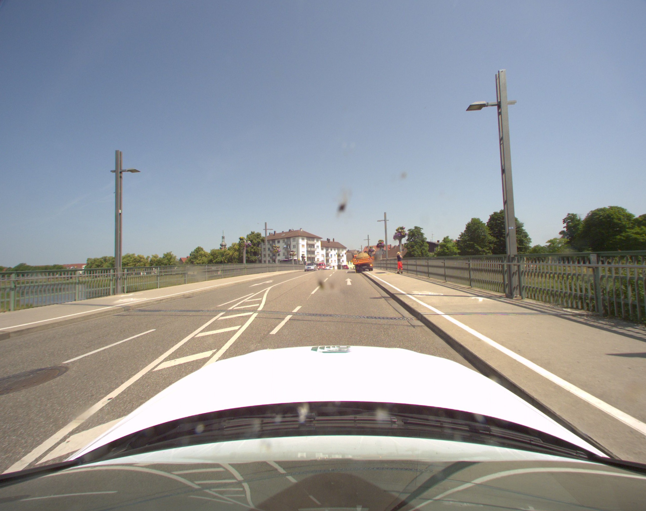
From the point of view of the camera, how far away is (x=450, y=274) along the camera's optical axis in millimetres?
11748

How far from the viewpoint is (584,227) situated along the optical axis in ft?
262

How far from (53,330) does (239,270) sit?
19.1 m

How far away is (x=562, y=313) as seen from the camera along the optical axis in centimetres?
523

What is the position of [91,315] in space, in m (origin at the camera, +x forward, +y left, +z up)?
(7.33, 7.15, -1.82)

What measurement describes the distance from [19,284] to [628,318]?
637 inches

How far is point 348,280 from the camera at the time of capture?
708 inches

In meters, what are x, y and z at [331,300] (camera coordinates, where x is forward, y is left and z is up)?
(9.07, -0.14, -1.70)

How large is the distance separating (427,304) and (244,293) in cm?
874

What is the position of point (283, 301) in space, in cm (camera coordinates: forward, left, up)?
(905, 163, -174)

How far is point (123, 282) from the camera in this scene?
39.3 ft

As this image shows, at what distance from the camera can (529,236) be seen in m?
68.2

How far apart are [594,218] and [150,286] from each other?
116 metres

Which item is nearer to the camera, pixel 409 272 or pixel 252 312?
pixel 252 312

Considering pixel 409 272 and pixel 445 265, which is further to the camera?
pixel 409 272

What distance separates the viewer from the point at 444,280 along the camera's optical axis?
12931 millimetres

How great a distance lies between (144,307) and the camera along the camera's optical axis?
9155mm

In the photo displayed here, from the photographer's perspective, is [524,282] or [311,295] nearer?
[524,282]

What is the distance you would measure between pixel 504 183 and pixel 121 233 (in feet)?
53.3

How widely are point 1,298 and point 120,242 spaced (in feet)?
14.8

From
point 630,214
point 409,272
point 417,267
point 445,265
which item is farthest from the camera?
point 630,214

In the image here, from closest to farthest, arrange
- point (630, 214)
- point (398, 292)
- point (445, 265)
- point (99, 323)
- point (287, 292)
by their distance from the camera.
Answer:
point (99, 323)
point (398, 292)
point (287, 292)
point (445, 265)
point (630, 214)

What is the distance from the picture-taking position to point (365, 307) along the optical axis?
307 inches
